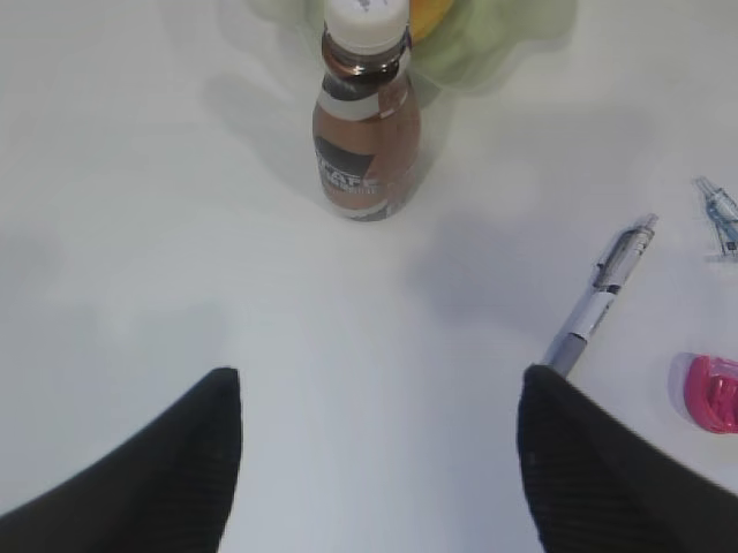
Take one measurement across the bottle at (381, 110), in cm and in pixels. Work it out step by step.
True span ~ 5.1 cm
Edges: (314, 110), (419, 110)
Span in pixels = 419 - 314 = 105 px
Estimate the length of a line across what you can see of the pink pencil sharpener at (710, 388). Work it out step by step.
True span ~ 4.1 cm
Edges: (710, 356), (710, 431)
Span in pixels = 431 - 356 = 75 px
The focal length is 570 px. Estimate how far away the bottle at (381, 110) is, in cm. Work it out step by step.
Depth = focal length * true span / span in pixels = 570 * 5.1 / 105 = 27.7 cm
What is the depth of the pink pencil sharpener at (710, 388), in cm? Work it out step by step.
Depth = focal length * true span / span in pixels = 570 * 4.1 / 75 = 31.2 cm
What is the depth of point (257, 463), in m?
0.316
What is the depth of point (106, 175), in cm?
37.0
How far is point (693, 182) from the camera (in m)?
0.368
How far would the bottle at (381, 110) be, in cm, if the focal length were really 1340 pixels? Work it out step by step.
Depth = focal length * true span / span in pixels = 1340 * 5.1 / 105 = 65.1 cm
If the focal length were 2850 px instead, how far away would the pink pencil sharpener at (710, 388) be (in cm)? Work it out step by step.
Depth = focal length * true span / span in pixels = 2850 * 4.1 / 75 = 155.8 cm
